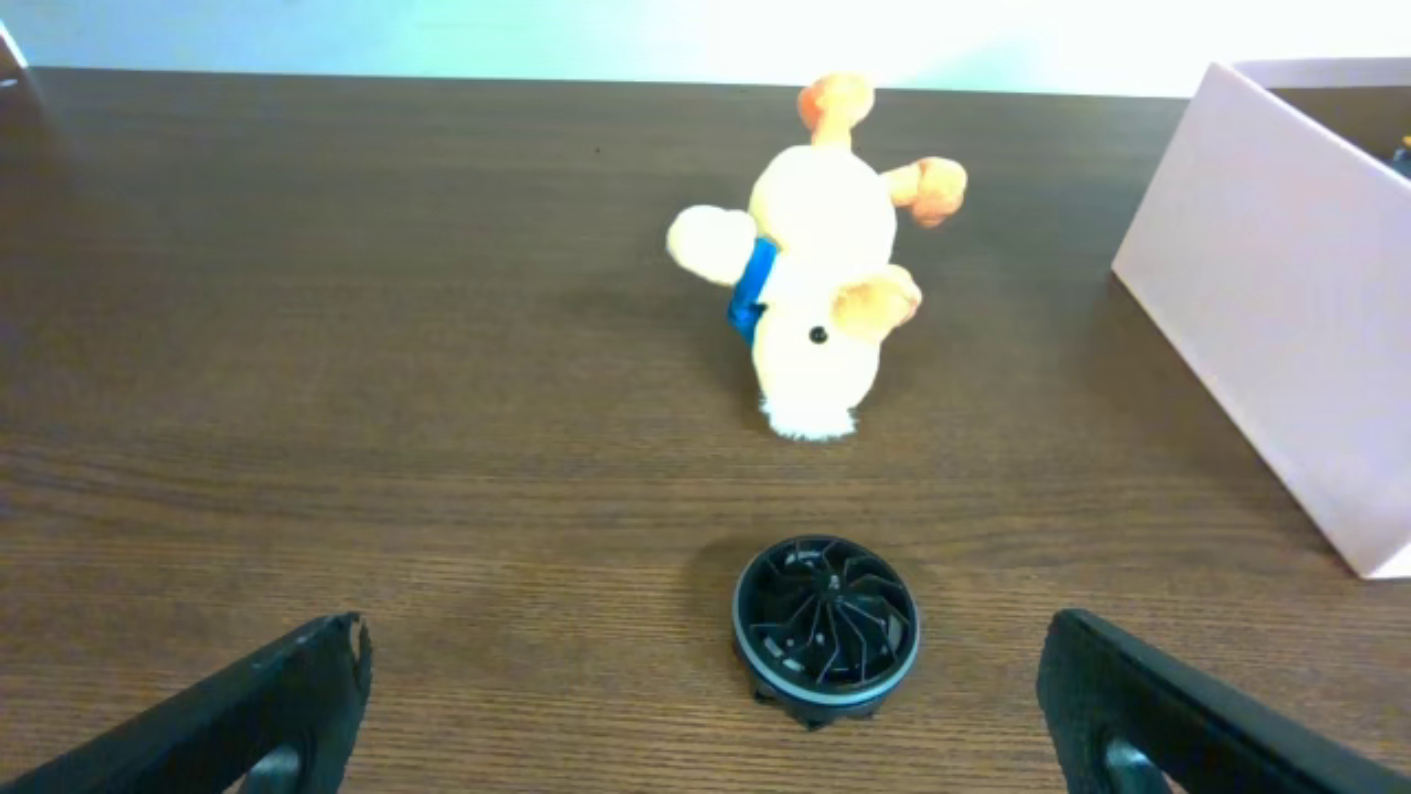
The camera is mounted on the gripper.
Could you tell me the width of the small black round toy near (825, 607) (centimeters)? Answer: ~5.0 centimeters
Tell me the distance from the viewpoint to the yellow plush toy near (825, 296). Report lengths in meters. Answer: ~0.267 meters
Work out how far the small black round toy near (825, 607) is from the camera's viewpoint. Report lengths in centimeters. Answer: ~19.8 centimeters
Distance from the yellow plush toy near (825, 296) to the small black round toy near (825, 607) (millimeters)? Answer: ~118 millimeters
